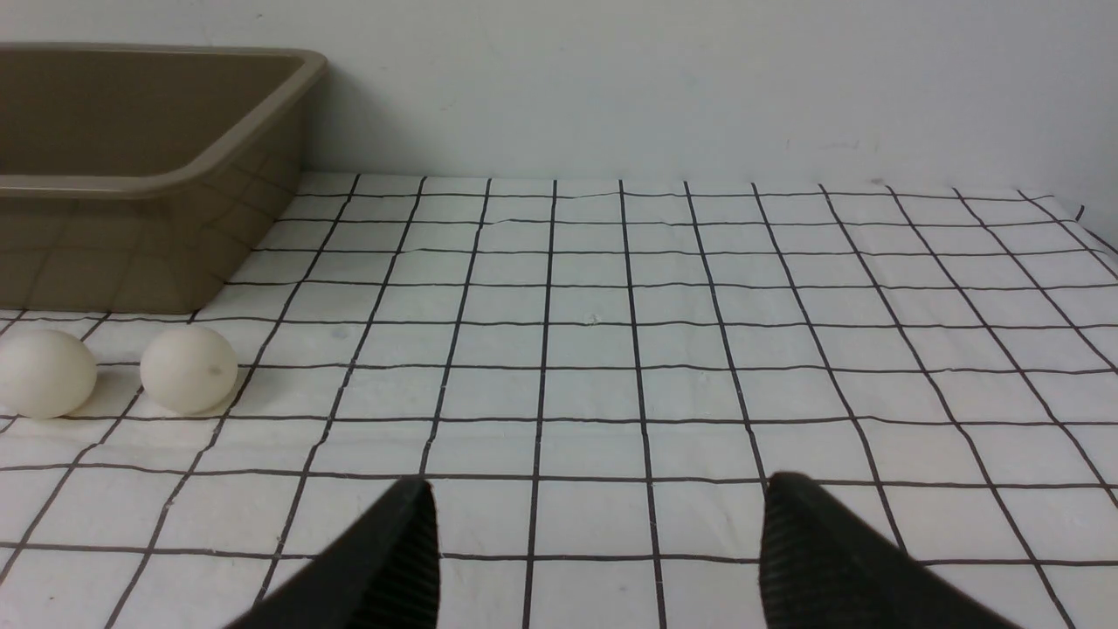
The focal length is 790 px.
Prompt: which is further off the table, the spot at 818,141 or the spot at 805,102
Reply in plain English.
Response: It's the spot at 805,102.

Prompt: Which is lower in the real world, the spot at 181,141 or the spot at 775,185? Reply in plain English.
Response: The spot at 775,185 is lower.

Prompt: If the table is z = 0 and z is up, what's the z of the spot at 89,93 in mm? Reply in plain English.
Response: Its height is 60 mm.

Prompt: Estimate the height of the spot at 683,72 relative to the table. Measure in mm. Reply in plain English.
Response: It's 80 mm up.

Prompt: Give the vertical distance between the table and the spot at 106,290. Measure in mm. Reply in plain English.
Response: Its height is 15 mm.

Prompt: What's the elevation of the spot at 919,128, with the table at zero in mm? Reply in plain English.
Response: It's 44 mm up.

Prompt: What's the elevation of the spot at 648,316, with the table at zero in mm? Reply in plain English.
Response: It's 0 mm up.

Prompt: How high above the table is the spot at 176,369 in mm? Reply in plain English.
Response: It's 24 mm up.

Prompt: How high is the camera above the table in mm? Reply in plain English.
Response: The camera is at 244 mm.

